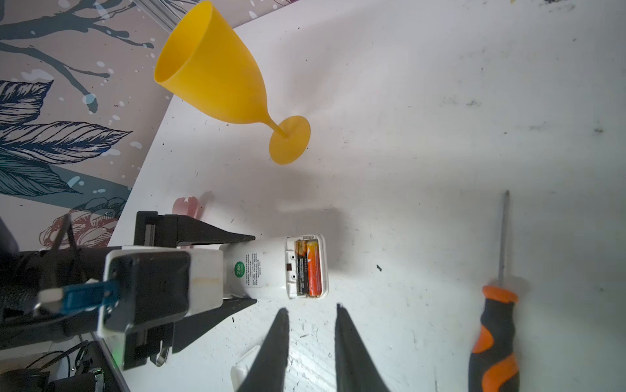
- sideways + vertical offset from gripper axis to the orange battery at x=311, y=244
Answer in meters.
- right 0.002 metres, then down 0.038 metres
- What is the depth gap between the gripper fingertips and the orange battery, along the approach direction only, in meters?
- about 0.093 metres
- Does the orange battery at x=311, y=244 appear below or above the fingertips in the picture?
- above
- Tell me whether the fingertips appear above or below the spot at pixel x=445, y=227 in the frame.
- below
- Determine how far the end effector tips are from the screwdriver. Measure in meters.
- about 0.136 metres
